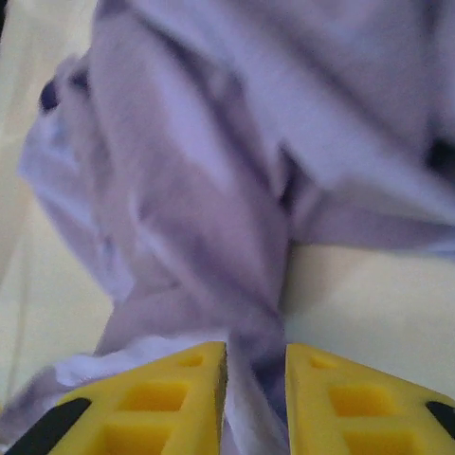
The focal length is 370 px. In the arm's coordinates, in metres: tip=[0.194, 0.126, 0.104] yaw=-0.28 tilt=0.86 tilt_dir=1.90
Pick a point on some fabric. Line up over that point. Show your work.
Fabric: at (219, 133)
Where the gripper would land: (370, 335)
Offset right in the image ≈ -0.048 m
Offset up in the image ≈ 0.091 m
Image right, in the arm's axes = (cos(yaw), sin(yaw)) = (cos(-0.28), sin(-0.28)) = (0.961, -0.276)
Image up, in the arm's axes = (-sin(yaw), cos(yaw)) = (0.276, 0.961)
Move = offset right × image right + offset up × image up = -0.048 × (0.961, -0.276) + 0.091 × (0.276, 0.961) = (-0.021, 0.101) m
Target = tip + move = (0.194, 0.126) + (-0.021, 0.101) = (0.173, 0.227) m
Distance to move = √((-0.021)² + 0.101²) = 0.103 m
Lined up before the move (within 0.02 m)? 0.103 ≥ 0.02, so no
